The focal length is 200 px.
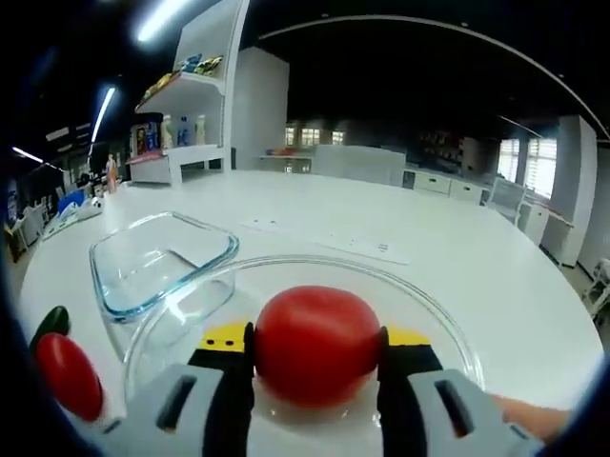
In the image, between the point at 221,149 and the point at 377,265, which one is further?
the point at 221,149

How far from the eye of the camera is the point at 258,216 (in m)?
0.40

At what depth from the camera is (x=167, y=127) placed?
0.67m

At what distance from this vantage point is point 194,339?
4.97 inches

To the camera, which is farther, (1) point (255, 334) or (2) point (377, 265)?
(2) point (377, 265)

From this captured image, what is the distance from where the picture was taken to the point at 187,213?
0.40 meters

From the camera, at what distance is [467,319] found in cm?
14.9

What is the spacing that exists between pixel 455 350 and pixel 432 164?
3.78 meters

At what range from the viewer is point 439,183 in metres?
1.81

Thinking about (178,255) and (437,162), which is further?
(437,162)

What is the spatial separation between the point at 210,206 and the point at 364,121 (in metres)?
3.53

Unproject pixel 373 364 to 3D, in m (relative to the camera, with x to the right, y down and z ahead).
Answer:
(0.028, 0.065, 0.078)

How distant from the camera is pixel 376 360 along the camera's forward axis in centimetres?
7.9

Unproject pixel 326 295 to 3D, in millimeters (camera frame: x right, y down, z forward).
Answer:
(6, 33, 96)

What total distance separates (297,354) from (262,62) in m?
3.60

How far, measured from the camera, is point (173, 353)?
10.7cm

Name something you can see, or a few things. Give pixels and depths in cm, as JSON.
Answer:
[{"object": "round bowl", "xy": [434, 319], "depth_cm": 15.8}, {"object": "tomato", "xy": [317, 345], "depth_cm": 7.3}]

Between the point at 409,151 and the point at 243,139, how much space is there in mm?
2799
